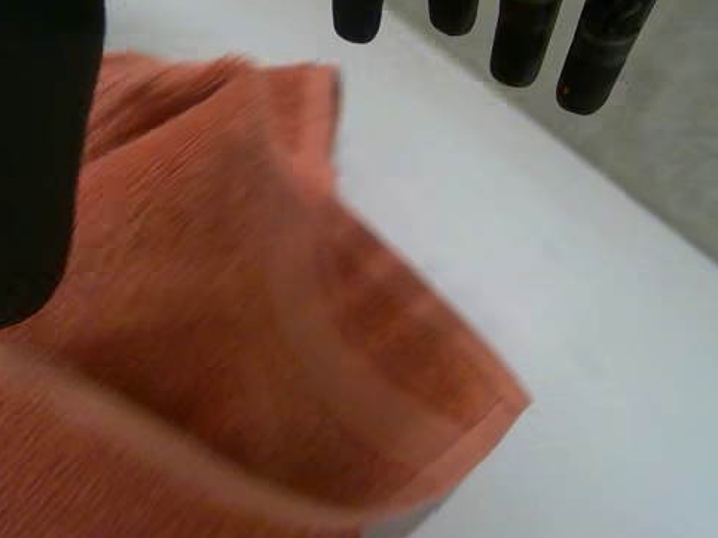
Determine whether the spot at (x=639, y=344) is positioned farther from the camera than the spot at (x=393, y=113). -> No
Between the spot at (x=498, y=135) and the spot at (x=256, y=63), what's the distance? Answer in cm. Roughly is fine. Digits only. -> 26
Give me the range from the camera to the spot at (x=568, y=446). Answer in cm. Roughly is fine. Digits only. -> 32
